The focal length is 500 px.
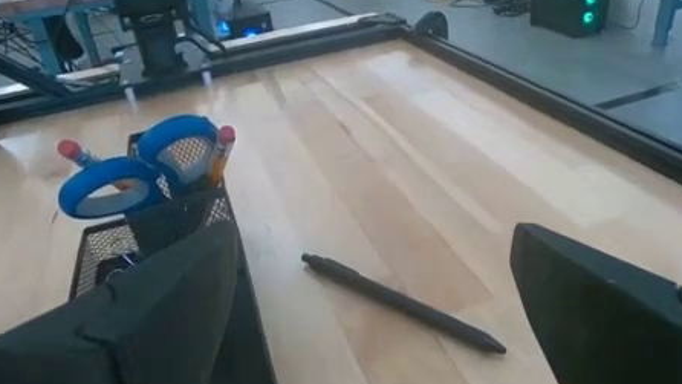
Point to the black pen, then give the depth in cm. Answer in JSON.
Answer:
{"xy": [404, 305], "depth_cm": 31.0}

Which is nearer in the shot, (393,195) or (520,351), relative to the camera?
(520,351)

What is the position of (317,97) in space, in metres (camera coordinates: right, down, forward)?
(-0.031, -0.122, 0.629)

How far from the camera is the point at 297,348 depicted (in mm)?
296

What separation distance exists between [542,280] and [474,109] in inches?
18.76

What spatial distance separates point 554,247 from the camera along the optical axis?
0.305ft

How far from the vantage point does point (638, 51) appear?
290.7 cm

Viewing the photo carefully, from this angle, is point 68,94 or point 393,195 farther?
point 68,94

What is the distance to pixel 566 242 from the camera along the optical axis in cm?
9.7

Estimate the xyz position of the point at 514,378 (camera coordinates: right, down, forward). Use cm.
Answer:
(9.0, 9.7, 26.4)

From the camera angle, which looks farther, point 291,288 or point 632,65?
point 632,65

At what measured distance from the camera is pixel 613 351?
78 millimetres

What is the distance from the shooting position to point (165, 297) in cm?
6.9

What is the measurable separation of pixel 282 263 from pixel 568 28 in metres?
3.402

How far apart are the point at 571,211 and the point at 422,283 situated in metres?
0.138

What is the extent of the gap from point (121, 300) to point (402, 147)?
437 millimetres

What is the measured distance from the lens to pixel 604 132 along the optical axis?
44.9 cm

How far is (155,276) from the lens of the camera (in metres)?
0.074
